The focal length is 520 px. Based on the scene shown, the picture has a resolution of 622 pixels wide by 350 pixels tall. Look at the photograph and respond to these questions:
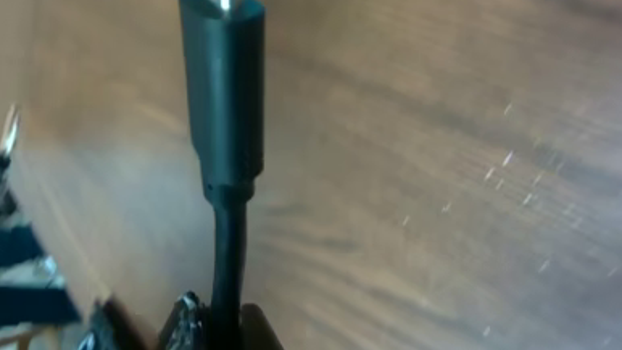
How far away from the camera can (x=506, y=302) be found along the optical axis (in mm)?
255

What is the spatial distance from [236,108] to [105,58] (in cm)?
53.0

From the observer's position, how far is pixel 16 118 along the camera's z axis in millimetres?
756

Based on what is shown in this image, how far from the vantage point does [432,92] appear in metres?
0.280

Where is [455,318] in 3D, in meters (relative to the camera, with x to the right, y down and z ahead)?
(0.068, 0.069, 0.272)

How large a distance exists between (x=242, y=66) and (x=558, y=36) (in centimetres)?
20.6

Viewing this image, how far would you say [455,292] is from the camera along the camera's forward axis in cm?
27.2

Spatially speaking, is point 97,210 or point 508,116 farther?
point 97,210

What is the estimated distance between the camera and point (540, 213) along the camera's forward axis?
0.805 feet

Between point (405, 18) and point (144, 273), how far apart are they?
330mm

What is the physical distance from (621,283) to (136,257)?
0.390 metres

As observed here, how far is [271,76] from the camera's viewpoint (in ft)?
1.195

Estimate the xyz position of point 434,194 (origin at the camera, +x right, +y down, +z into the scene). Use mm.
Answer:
(61, 9, 279)

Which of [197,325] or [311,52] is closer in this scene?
[197,325]

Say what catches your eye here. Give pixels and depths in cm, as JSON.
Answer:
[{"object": "charger", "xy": [224, 76], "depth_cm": 7.6}]

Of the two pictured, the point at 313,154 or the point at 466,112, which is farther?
the point at 313,154

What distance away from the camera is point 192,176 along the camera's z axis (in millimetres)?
427

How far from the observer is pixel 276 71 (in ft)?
1.182
